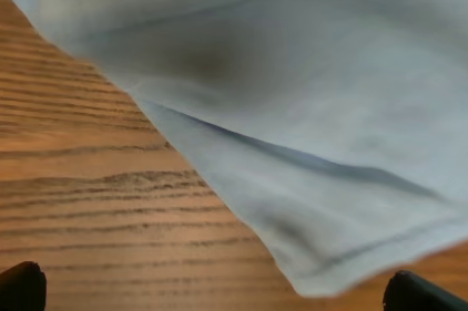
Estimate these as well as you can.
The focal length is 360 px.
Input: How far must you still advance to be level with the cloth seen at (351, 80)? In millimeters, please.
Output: 58 mm along the approach axis.
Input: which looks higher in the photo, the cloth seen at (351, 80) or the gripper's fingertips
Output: In the photo, the cloth seen at (351, 80) appears higher than the gripper's fingertips.
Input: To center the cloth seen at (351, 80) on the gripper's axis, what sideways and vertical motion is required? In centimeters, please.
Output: You'd move 4.9 cm right and 4.0 cm up.
